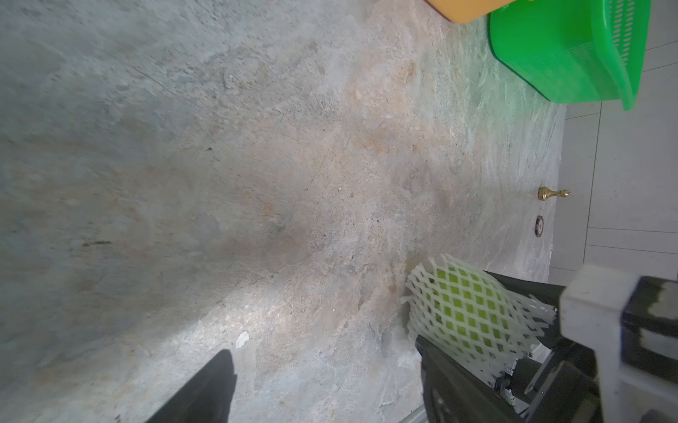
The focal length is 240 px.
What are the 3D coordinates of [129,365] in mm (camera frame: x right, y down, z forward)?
(-89, 60, 105)

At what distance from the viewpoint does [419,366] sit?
0.813 feet

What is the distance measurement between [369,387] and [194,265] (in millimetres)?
176

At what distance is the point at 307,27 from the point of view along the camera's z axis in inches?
5.55

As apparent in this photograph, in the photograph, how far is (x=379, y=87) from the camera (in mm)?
179

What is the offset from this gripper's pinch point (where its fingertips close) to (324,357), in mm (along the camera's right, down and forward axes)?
(-4, 42, 76)

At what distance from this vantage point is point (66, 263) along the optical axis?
9.1 cm

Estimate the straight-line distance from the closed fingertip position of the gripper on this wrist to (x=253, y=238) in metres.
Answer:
0.070

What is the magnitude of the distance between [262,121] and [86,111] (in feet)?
0.229

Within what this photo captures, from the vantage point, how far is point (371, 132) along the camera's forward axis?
0.179 metres

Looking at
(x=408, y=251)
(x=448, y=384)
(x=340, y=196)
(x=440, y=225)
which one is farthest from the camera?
(x=440, y=225)

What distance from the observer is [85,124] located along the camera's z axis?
0.091 meters

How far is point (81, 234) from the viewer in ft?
0.305

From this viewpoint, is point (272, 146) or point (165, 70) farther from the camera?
point (272, 146)

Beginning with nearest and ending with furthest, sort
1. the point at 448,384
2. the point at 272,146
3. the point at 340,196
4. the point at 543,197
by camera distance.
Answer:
the point at 448,384
the point at 272,146
the point at 340,196
the point at 543,197

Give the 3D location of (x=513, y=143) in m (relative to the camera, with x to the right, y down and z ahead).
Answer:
(0.273, -0.109, 0.350)

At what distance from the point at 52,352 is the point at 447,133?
0.304 m

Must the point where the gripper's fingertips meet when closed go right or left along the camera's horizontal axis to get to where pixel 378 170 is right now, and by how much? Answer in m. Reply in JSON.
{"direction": "right", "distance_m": 0.038}

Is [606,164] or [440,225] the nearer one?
[440,225]

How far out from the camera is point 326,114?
15.4cm

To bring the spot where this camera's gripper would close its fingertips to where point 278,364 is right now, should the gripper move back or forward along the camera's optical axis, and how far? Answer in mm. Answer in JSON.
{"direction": "forward", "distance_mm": 54}

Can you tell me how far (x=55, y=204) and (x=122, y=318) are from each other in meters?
0.049

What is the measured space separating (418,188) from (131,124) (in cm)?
20.6

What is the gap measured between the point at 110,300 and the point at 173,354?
0.037m

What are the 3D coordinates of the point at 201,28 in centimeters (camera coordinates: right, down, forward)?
(-5.9, -8.4, 11.0)

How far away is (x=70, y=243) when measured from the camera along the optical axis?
3.59 inches

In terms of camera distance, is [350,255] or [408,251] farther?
[408,251]
